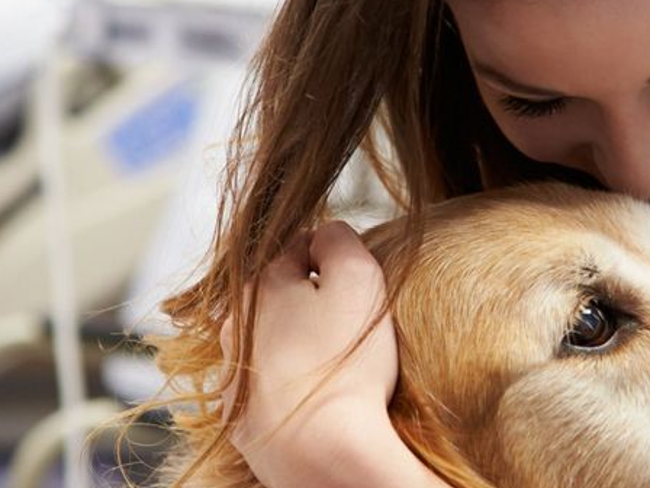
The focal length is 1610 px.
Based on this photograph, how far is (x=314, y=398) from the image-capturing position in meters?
0.99

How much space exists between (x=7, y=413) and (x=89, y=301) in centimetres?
57

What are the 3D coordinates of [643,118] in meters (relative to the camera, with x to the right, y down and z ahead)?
(0.22, -0.09, 1.08)

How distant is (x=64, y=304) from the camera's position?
8.43 feet

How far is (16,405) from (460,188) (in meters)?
3.06

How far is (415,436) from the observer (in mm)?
1056

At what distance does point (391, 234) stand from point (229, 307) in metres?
0.15

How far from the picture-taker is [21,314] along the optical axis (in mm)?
3832

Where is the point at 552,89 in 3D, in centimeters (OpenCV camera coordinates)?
(15, -10, 107)

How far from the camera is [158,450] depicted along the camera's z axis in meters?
2.51

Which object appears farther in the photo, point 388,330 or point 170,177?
point 170,177

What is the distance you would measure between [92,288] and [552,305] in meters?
2.78

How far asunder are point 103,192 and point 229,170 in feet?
8.87

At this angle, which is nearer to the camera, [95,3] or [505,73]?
[505,73]

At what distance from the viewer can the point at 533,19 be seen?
3.40 ft

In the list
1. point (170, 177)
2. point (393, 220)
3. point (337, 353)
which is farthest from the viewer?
point (170, 177)

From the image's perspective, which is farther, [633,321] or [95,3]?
[95,3]

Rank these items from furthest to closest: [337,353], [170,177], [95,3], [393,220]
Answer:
[170,177], [95,3], [393,220], [337,353]

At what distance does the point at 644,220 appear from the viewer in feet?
3.88

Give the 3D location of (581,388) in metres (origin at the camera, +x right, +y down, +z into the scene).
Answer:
(0.18, 0.10, 1.10)

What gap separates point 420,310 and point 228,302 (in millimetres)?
130

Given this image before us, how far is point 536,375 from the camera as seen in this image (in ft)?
3.61

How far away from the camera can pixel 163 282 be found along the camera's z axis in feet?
4.45
